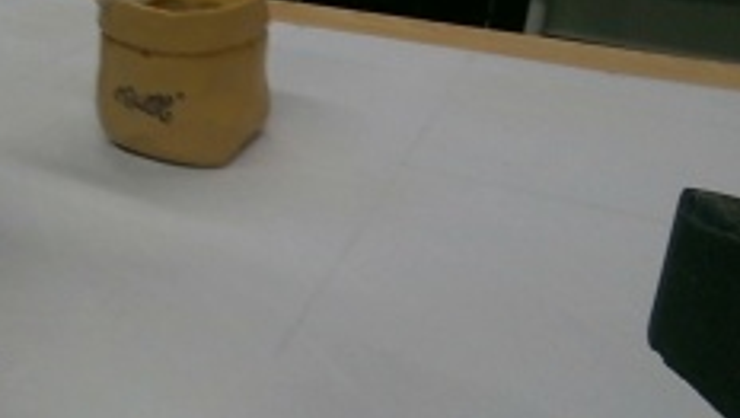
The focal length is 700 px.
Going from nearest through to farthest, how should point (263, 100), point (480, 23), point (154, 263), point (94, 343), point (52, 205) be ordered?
point (94, 343) → point (154, 263) → point (52, 205) → point (263, 100) → point (480, 23)

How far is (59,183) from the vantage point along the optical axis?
0.300m

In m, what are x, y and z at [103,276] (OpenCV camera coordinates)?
(-0.101, 0.026, 0.251)

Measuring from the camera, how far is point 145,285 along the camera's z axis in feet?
0.816

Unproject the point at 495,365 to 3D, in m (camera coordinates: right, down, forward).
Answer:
(0.039, 0.050, 0.233)

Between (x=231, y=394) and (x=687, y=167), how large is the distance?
0.240 m

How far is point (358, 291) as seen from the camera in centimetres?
25.6

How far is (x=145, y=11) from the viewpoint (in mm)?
278

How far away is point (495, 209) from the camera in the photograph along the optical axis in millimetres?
306

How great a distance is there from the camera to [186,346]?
0.742 feet

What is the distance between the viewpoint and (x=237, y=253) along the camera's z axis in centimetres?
26.8

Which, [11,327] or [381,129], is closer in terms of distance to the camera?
[11,327]

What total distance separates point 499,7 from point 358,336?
64.54 inches

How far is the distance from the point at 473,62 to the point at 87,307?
28.8 centimetres

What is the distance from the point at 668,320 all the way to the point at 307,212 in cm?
21.1

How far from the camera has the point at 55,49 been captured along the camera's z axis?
42.9 cm

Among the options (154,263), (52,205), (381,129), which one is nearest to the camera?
(154,263)

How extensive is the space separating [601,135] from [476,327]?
16.1 cm

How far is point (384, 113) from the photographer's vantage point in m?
0.375

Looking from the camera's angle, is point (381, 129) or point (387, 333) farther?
point (381, 129)

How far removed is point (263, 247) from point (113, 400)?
0.289ft

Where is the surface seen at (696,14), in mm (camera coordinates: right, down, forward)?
(705, -429, 1644)

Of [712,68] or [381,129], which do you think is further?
[712,68]
